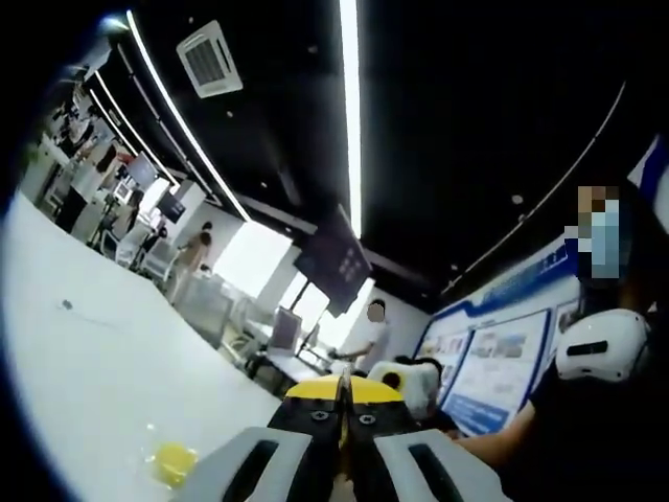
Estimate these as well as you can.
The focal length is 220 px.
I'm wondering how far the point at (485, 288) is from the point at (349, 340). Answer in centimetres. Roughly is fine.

292 centimetres.

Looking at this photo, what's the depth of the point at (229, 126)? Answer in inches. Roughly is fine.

94 inches.

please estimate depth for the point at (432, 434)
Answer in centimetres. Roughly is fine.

5 centimetres.

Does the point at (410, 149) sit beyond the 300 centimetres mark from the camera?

Nope.

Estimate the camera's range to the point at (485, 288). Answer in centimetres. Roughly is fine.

248 centimetres.

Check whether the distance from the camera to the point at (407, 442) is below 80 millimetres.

Yep.

